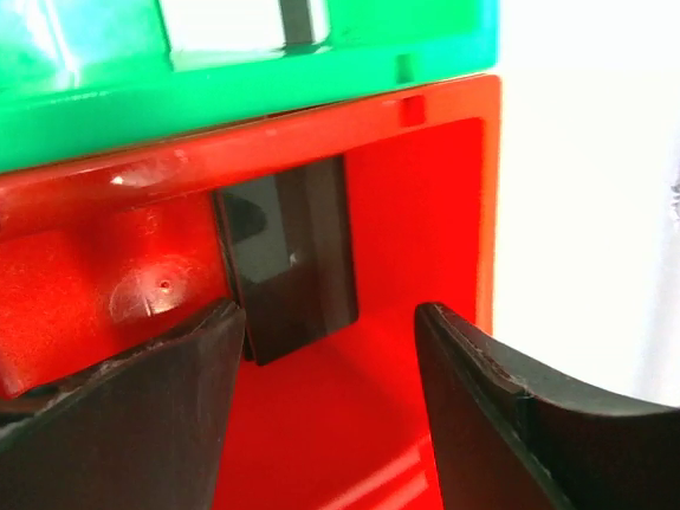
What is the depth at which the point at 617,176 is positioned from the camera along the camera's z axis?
1.070 ft

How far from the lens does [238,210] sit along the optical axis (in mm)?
171

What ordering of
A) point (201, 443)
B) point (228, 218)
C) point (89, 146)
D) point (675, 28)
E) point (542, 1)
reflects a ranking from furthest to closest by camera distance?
point (675, 28), point (542, 1), point (228, 218), point (201, 443), point (89, 146)

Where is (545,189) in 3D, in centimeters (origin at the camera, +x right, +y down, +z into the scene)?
(12.6, -4.0, 28.3)

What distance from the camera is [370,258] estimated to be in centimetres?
19.2

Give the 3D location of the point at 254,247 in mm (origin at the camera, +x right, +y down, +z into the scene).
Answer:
(-33, -3, 178)

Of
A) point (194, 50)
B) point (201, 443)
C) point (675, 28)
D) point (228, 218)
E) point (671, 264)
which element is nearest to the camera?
point (201, 443)

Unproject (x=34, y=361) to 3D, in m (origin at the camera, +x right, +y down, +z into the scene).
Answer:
(-0.100, 0.035, 0.150)

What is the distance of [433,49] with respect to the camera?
10.8 centimetres

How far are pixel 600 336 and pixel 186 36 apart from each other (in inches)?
15.21

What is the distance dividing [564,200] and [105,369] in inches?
11.41

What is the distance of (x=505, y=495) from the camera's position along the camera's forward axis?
0.073 metres

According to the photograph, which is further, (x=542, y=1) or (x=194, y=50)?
(x=542, y=1)

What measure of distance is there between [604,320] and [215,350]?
0.367m

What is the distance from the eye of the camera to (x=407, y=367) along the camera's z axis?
7.15 inches

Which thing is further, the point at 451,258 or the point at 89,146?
the point at 451,258

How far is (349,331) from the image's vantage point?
0.688 feet

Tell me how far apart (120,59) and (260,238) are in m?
0.076

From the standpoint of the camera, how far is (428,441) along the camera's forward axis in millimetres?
155

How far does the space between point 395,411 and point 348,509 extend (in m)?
0.039

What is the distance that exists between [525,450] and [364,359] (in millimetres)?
131

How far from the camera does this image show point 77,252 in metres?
0.147

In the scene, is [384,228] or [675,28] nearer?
[384,228]
